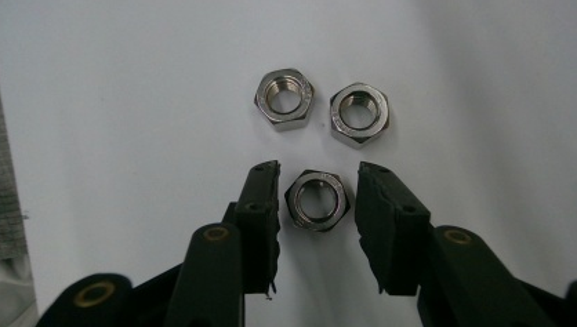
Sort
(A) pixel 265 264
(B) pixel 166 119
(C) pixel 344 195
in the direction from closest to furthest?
(A) pixel 265 264, (C) pixel 344 195, (B) pixel 166 119

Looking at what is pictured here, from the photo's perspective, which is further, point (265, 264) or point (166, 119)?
point (166, 119)

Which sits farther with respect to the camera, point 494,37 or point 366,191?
point 494,37

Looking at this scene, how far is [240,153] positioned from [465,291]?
0.301ft

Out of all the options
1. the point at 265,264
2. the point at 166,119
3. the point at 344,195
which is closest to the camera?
the point at 265,264

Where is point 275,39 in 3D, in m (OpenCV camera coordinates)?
(-0.006, -0.054, 0.131)

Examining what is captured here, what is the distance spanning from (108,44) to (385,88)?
0.127m

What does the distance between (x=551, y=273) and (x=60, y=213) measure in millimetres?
191

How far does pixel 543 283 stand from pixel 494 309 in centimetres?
8.4

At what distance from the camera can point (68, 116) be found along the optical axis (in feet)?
0.435

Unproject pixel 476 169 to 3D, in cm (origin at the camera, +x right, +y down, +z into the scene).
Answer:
(7.2, 0.2, 11.4)

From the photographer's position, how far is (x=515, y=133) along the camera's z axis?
0.115 metres

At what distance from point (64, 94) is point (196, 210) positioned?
0.273ft

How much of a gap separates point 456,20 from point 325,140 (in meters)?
0.076

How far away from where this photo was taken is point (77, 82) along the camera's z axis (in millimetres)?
135

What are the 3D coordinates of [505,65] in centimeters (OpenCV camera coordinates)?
(8.8, -4.0, 12.0)

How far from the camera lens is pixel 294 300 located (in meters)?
0.111

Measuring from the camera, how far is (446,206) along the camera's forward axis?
4.43 inches

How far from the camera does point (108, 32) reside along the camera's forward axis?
0.456 ft

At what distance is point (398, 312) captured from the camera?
107mm

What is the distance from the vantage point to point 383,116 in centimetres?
11.1

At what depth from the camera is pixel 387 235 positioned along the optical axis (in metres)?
0.072

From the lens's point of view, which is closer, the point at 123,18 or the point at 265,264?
the point at 265,264
